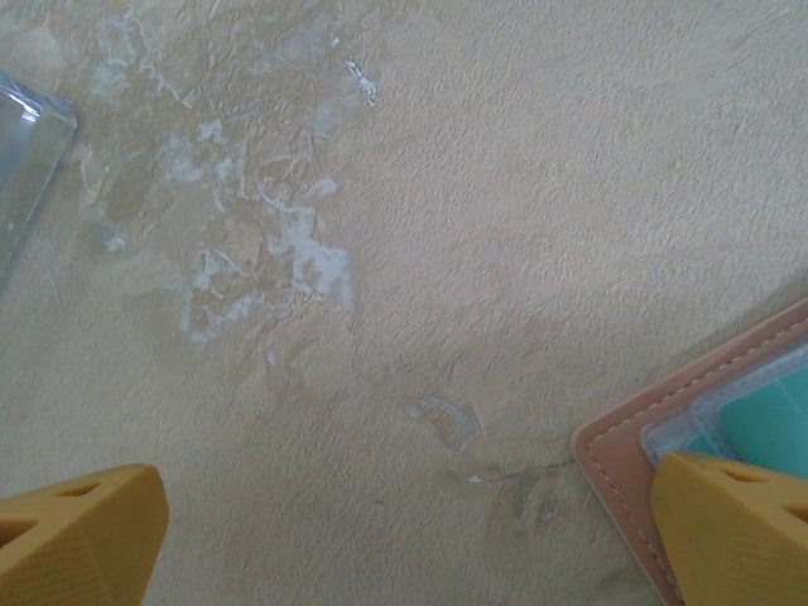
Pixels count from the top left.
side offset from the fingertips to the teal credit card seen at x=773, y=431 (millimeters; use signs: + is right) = 68
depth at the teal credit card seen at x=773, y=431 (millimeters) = 90
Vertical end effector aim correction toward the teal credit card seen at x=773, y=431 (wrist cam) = up
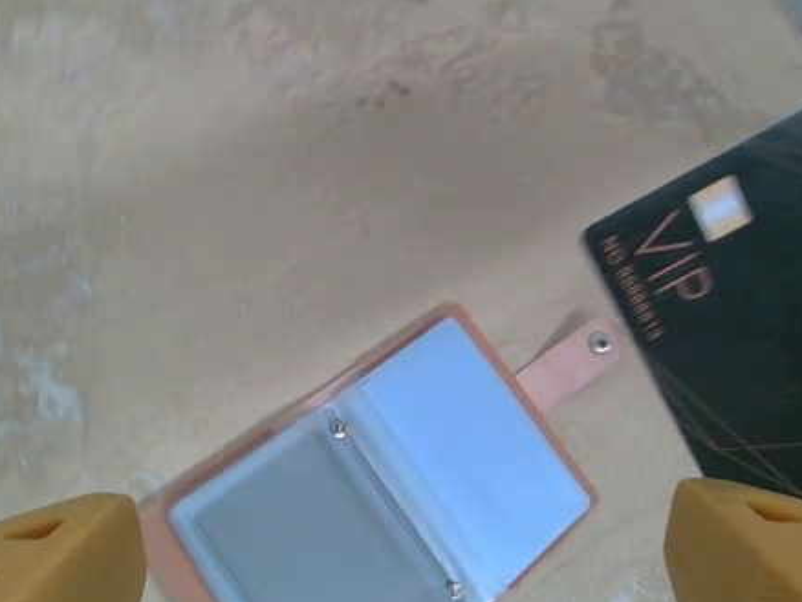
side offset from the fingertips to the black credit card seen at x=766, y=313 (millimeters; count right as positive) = 75
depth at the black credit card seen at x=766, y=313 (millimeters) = 145
